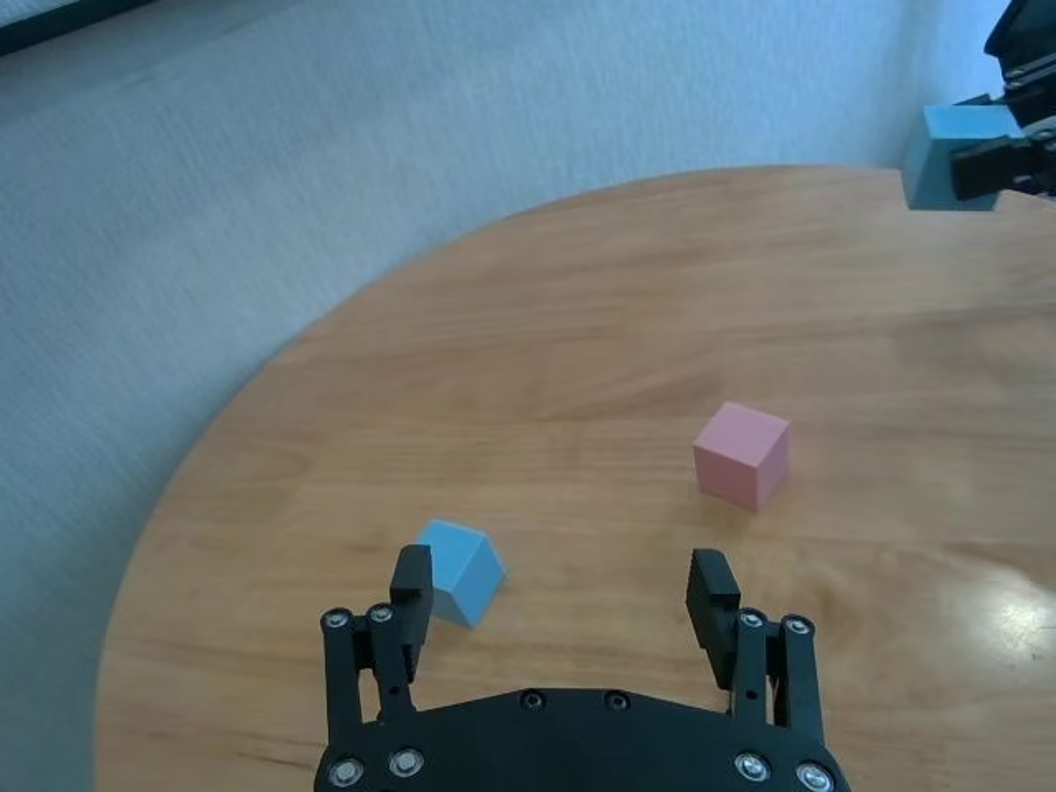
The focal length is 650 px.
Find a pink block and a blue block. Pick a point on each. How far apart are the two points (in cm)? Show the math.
Pink block: pixel (743, 446), depth ~ 27.4 cm
Blue block: pixel (467, 568), depth ~ 26.7 cm
Difference across the image ~ 12.6 cm
Depth difference = 27.4 - 26.7 = 0.7 cm
Straight-line distance = sqrt(difference across the image**2 + depth difference**2) = sqrt(12.6**2 + 0.7**2) = 12.6 cm
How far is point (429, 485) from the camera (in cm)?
35.3
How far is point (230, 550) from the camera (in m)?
0.359
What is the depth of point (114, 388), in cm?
44.7
